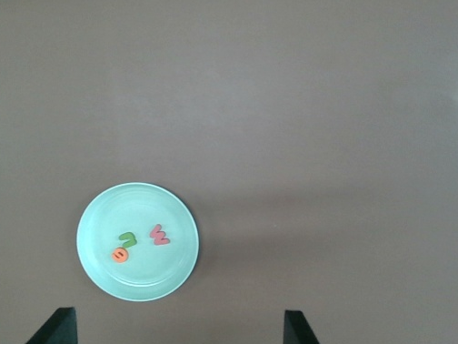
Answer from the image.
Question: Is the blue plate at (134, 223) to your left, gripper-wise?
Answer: yes

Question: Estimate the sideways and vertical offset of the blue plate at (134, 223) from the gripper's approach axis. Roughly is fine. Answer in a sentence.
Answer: Aligning the claw with the blue plate at (134, 223) in the gripper's frame takes 10 cm left and 5 cm down.

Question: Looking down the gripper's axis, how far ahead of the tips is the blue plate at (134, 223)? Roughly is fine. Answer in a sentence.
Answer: The forward offset of the blue plate at (134, 223) from the gripper's fingertips along the approach axis is 42 cm.

